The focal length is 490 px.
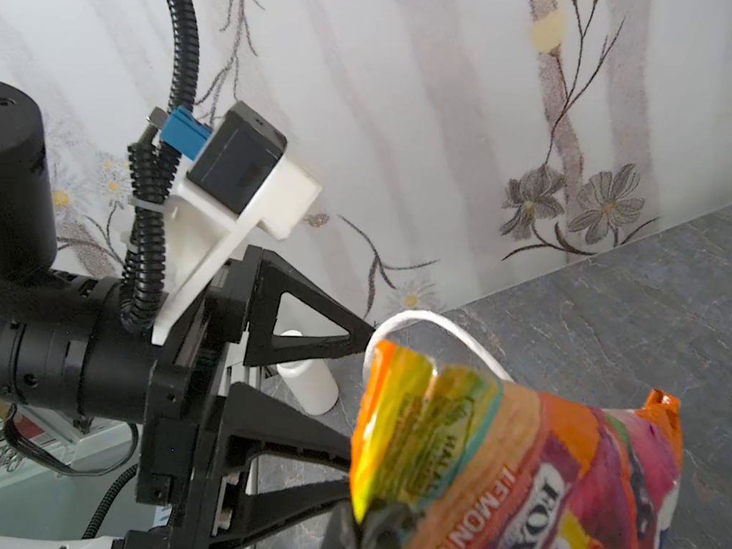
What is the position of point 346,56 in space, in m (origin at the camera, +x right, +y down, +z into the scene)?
(-0.020, -0.208, 0.491)

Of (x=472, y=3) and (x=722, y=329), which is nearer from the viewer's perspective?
(x=472, y=3)

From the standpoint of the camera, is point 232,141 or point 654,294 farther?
point 654,294

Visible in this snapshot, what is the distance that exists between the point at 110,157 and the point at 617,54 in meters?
0.558

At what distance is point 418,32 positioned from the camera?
487 mm

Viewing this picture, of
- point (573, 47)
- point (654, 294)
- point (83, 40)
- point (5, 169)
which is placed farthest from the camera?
point (654, 294)

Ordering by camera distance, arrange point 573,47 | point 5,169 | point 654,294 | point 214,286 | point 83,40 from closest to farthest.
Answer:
point 5,169
point 214,286
point 83,40
point 573,47
point 654,294

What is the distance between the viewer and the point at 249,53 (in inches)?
18.73

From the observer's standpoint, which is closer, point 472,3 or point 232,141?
point 232,141

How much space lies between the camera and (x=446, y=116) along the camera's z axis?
1.798 feet

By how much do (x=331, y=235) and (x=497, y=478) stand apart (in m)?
0.535

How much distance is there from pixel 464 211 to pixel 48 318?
508 mm

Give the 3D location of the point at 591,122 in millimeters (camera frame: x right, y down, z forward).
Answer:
(264, -169, 576)

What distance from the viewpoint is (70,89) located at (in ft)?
1.540

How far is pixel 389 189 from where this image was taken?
1.948 feet

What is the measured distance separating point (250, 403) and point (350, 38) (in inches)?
15.87

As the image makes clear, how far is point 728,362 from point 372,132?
0.425 metres

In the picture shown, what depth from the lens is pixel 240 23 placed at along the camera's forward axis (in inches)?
18.00

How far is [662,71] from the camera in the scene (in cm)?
54.9

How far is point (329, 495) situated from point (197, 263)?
104 millimetres

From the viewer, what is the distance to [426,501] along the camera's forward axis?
0.095 meters

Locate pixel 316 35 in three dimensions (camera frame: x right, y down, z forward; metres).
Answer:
(-0.049, -0.222, 0.475)

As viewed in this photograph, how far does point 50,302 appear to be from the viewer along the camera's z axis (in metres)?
0.200
